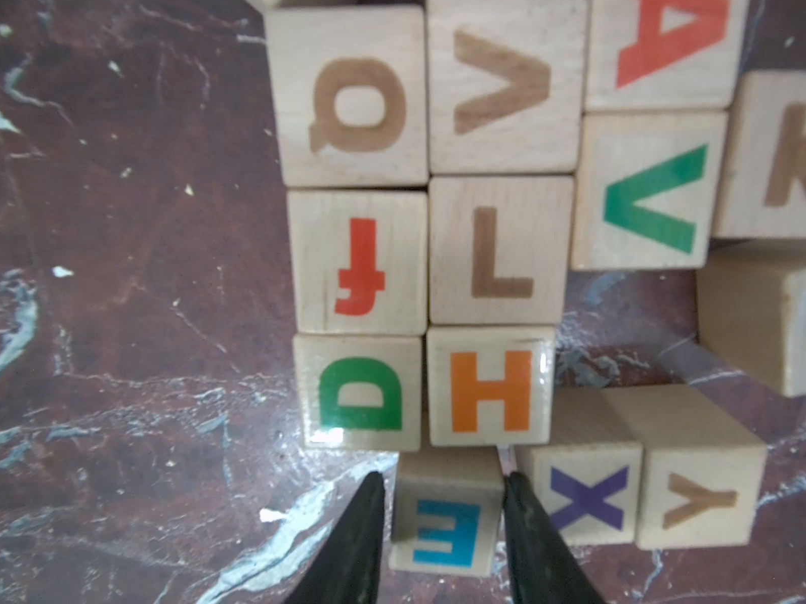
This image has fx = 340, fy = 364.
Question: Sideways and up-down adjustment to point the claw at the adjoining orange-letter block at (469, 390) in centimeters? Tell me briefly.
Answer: About 0.6 cm to the right and 3.2 cm up.

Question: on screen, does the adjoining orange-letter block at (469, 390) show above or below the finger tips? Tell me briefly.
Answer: In the picture, the adjoining orange-letter block at (469, 390) is above the finger tips.

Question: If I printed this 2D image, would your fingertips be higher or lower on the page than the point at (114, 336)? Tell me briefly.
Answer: In the 2D image, the fingertips appear lower than the point at (114, 336).

